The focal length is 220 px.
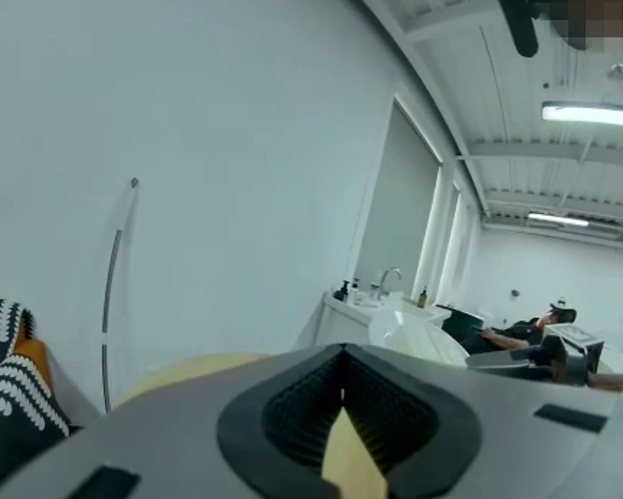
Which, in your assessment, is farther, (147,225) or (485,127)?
(485,127)

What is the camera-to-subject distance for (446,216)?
8.272ft

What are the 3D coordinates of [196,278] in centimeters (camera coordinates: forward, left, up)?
(83.5, 46.0, -11.6)

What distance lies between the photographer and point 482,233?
4151 millimetres

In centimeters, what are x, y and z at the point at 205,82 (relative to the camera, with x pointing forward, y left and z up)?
(68.6, 43.5, 63.4)

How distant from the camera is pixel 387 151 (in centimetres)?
165.7

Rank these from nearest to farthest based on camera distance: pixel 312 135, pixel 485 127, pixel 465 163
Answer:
pixel 312 135, pixel 485 127, pixel 465 163

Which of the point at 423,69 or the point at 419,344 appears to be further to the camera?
the point at 423,69

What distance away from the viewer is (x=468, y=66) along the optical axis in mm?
1224

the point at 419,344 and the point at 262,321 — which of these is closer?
the point at 419,344

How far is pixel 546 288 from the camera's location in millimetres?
3089

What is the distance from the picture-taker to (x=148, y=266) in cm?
71.5

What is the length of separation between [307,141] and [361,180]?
1.569 ft

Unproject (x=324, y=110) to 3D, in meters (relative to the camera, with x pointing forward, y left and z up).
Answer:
(1.051, -0.052, 0.759)

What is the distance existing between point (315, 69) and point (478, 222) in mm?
4744

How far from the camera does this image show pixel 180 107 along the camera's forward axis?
0.664m

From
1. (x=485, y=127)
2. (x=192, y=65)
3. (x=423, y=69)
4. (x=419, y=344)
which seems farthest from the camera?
(x=485, y=127)

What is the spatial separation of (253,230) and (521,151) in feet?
10.338

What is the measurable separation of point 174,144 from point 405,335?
2.949 ft

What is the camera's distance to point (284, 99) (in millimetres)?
901

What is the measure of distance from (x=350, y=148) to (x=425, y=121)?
1.283 metres

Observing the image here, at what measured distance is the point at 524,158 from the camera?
1795mm

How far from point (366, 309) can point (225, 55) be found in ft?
4.832
